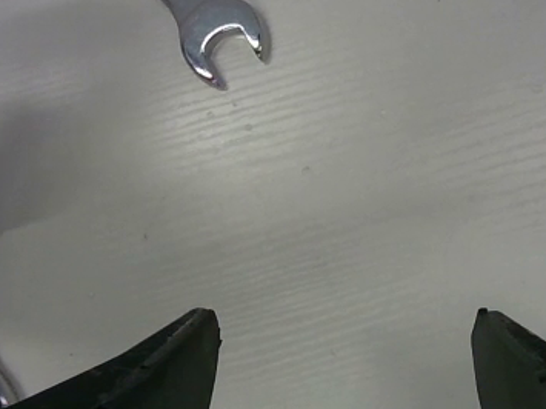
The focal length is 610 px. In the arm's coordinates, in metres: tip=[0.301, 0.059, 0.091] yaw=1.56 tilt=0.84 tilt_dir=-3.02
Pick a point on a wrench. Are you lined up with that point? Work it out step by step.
Wrench: at (205, 14)
Going straight down, the gripper lands at: (381, 285)
Gap right in the picture ~ -0.068 m
Gap up in the picture ~ 0.108 m
Picture right, in the arm's axes = (cos(yaw), sin(yaw)) = (cos(1.56), sin(1.56)) = (0.011, 1.000)
Picture up, in the arm's axes = (-sin(yaw), cos(yaw)) = (-1.000, 0.011)
Move = gap right * picture right + gap up * picture up = -0.068 * (0.011, 1.000) + 0.108 * (-1.000, 0.011) = (-0.109, -0.067) m
Target = tip + move = (0.301, 0.059) + (-0.109, -0.067) = (0.192, -0.008) m
Length of the move = sqrt((-0.109)**2 + (-0.067)**2) = 0.128 m
Lined up (within 0.02 m)? 0.128 >= 0.02, so no
